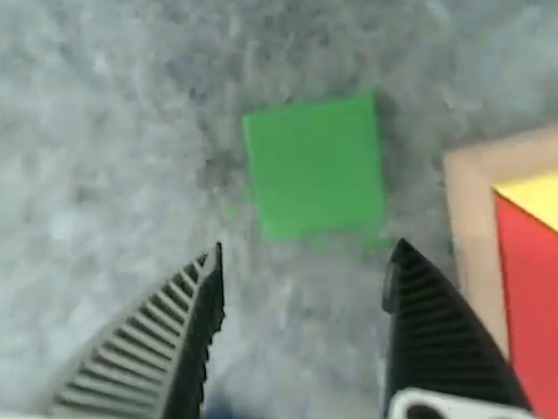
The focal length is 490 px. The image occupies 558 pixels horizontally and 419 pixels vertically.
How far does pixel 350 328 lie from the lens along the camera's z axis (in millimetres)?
156

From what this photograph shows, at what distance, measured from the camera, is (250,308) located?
15.2 cm

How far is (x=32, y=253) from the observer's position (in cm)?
14.4

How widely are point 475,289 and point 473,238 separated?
0.054 ft

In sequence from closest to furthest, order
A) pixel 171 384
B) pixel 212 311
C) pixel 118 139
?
pixel 171 384 → pixel 212 311 → pixel 118 139

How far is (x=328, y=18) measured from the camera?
12.9 centimetres

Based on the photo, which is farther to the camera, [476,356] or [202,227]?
[202,227]

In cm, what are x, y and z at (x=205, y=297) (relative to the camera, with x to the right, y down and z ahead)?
(-1.6, 2.0, 10.8)

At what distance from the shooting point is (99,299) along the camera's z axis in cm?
14.9

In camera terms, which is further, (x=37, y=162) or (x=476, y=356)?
(x=37, y=162)

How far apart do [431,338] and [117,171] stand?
0.310 ft

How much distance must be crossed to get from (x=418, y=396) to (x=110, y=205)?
0.10 metres

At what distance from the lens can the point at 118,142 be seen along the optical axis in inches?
5.37

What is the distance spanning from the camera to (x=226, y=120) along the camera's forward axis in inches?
5.34

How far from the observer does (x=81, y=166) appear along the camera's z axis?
138mm

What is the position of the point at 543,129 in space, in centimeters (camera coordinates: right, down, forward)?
(7.4, -2.3, 13.8)

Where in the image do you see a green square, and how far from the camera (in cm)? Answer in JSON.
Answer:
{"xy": [313, 165], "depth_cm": 13.0}

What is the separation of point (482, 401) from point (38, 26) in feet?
0.44
